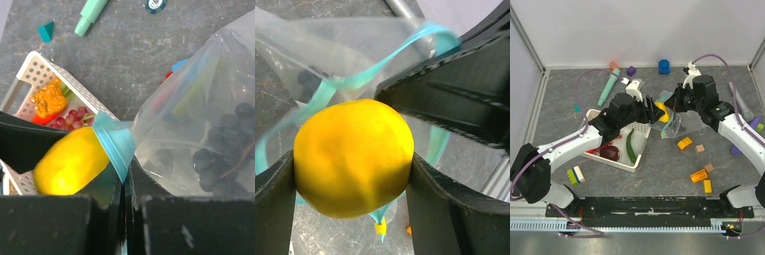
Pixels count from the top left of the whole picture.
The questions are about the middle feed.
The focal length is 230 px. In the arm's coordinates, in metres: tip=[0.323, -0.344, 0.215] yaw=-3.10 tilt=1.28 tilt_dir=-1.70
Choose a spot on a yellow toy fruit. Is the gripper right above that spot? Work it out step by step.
Yellow toy fruit: pixel (353, 156)
Where the gripper would land: (353, 156)
Error right in the picture ~ -0.018 m
Error up in the picture ~ -0.009 m
Picture right, in the arm's axes = (cos(yaw), sin(yaw)) = (cos(-3.10), sin(-3.10)) = (-0.999, -0.042)
Picture up, in the arm's axes = (-sin(yaw), cos(yaw)) = (0.042, -0.999)
Move = error right * picture right + error up * picture up = -0.018 * (-0.999, -0.042) + (-0.009) * (0.042, -0.999) = (0.018, 0.010) m
Target = tip + move = (0.323, -0.344) + (0.018, 0.010) = (0.341, -0.334) m
Length of the move = sqrt(0.018**2 + 0.010**2) = 0.021 m
Lined up (within 0.02 m)? 0.021 >= 0.02, so no
